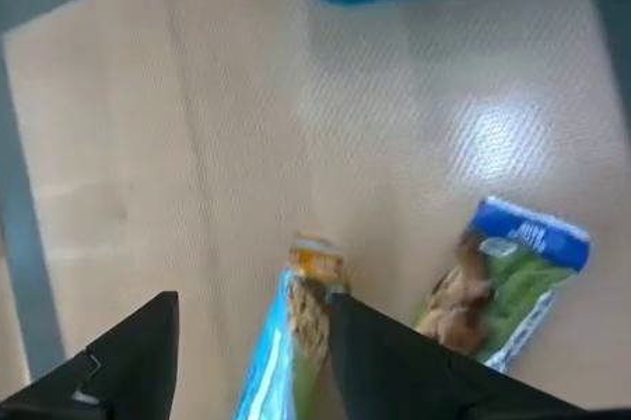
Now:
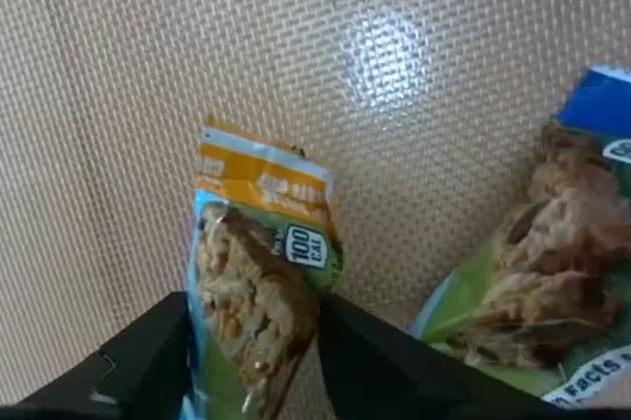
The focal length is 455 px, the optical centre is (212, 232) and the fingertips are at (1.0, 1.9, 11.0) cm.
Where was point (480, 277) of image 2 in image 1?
[420, 312]
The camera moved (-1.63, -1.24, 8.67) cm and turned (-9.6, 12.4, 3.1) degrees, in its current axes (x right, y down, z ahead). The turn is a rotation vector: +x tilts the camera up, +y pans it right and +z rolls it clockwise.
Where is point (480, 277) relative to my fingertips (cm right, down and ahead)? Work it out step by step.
Same point in image 1: (420, 312)
Lens distortion: small
Without the rotation = (420, 312) rotated by (9.6, -12.4, -3.1) degrees = (310, 224)
Disparity in x = 310 − 480 = -170 px
Pixels from centre = 310 − 212 = 98 px
Depth = (focal length × move right − pixels from centre × move ahead) / disparity = (455 × (-1.63) − 98 × 8.67) / (-170) = (-741.65 − 849.66) / (-170) = -1591.31 / (-170) = 9.4 cm
Right of the camera = (x − centre x) × depth / focal length = (480 − 212) × 9.4 / 455 = 5.5 cm
Down from the camera = (y − centre y) × depth / focal length = (277 − 232) × 9.4 / 455 = 0.9 cm
From the fingertips = (right, down, depth) − fingertips = (5.5, 0.9, 9.4) − (1.0, 1.9, 11.0) = (4.5, -1.0, -1.6) cm
Would the fingertips close on that exact spot? maybe
